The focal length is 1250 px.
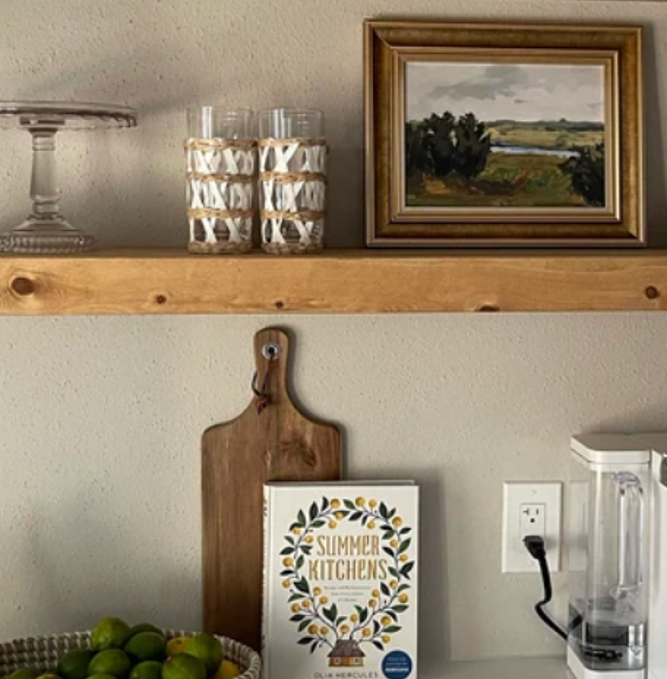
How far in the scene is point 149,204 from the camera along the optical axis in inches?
65.8

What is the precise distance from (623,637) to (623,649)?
0.05ft

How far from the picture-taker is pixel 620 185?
66.2 inches

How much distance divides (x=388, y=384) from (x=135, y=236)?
40 cm

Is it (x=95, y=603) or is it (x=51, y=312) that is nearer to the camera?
(x=51, y=312)

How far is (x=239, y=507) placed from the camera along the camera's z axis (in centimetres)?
171

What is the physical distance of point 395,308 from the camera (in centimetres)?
145

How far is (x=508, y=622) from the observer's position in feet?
5.81

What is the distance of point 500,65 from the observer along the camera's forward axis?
5.46 feet

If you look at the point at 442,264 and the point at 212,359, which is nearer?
the point at 442,264

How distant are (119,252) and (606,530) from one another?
739 millimetres

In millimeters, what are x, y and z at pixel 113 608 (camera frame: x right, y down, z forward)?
(-300, 367, 1727)

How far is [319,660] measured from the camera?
1.67 meters

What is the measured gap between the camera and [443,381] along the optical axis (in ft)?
5.67

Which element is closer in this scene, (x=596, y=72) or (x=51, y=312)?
(x=51, y=312)

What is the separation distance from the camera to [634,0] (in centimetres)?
169

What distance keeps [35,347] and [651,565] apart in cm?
86

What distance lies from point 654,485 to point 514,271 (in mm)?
373

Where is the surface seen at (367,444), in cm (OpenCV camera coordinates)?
(5, 14, 173)

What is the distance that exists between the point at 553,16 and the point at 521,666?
2.95 ft

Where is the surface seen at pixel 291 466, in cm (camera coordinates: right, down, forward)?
(-6, 17, 171)
